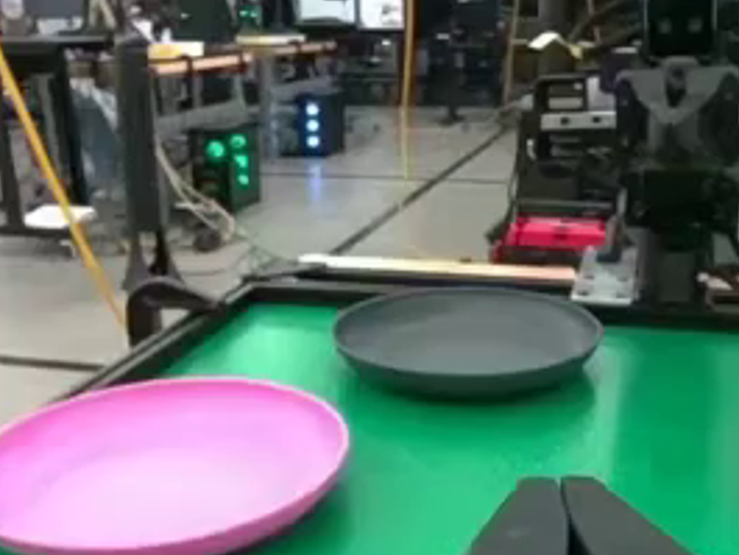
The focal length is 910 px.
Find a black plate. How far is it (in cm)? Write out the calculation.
Location: (444, 341)
Edge pixels: (336, 343), (598, 343)
Size in pixels = 598 − 336 = 262 px
True size ≈ 19.5 cm
Distance from the camera = focal length × true size ÷ size in pixels = 910 × 19.5 ÷ 262 = 67.7 cm
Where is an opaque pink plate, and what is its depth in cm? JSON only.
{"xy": [151, 475], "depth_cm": 50.4}
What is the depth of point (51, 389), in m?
2.76
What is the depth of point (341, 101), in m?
4.92
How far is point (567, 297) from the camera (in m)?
0.80
